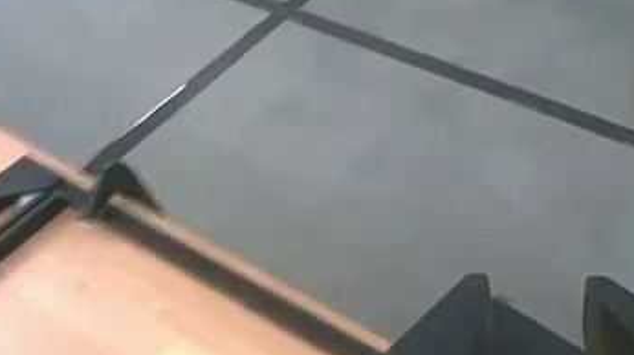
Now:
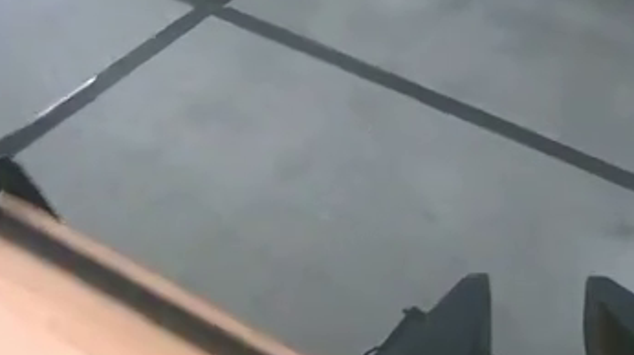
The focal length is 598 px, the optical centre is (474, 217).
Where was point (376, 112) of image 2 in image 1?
[446, 106]
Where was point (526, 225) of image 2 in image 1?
[600, 214]
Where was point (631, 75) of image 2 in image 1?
out of view
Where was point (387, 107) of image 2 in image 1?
[457, 100]
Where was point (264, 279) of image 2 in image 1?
[344, 271]
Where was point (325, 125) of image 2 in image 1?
[397, 120]
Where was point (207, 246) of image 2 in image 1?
[291, 240]
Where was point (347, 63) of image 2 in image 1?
[416, 58]
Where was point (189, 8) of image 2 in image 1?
[266, 14]
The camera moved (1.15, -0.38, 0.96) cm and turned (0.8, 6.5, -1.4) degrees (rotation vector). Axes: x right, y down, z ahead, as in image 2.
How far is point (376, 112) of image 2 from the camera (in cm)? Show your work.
Same point in image 1: (446, 106)
Lens distortion: small
Without the rotation = (446, 106) rotated by (-0.8, -6.5, 1.4) degrees = (380, 112)
Shift in x = 380 − 376 = 4 px, too small to triangulate
Depth ≈ 202.8 cm
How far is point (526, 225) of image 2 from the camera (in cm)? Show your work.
Same point in image 1: (600, 214)
Lens distortion: small
Without the rotation = (600, 214) rotated by (-0.8, -6.5, 1.4) degrees = (530, 225)
Shift in x = 530 − 526 = 4 px, too small to triangulate
Depth ≈ 182.0 cm
